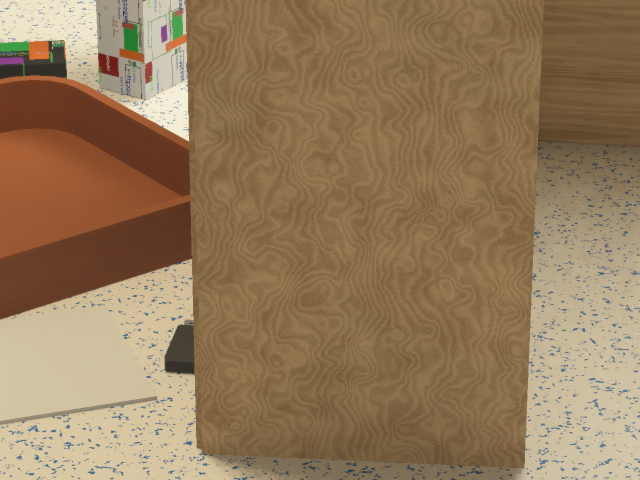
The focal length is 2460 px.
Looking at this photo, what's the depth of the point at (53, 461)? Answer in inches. 46.6
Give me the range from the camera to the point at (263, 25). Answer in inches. 43.0
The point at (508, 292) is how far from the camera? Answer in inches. 44.8
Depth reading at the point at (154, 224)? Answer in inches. 53.6
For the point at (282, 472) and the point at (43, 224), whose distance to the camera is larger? point at (43, 224)
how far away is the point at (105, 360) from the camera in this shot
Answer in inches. 50.1
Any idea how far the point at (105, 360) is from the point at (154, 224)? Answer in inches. 4.6
